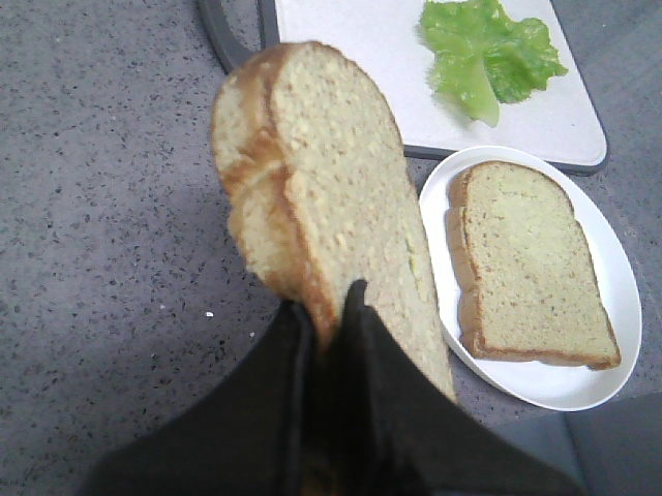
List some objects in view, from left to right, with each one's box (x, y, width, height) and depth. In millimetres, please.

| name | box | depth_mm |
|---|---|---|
| white cutting board | [274, 0, 333, 174] | 446 |
| white plate | [420, 146, 221, 265] | 326 |
| green lettuce leaf | [420, 0, 147, 126] | 418 |

